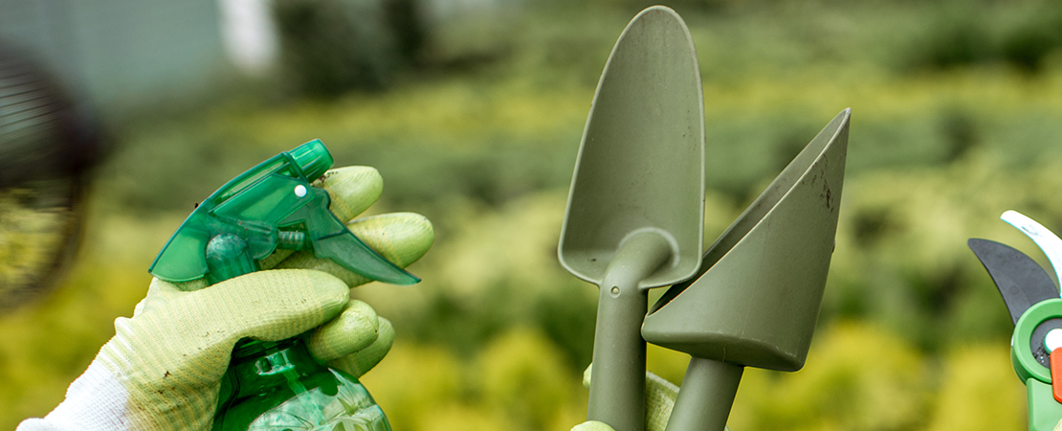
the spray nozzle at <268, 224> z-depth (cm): 37.8
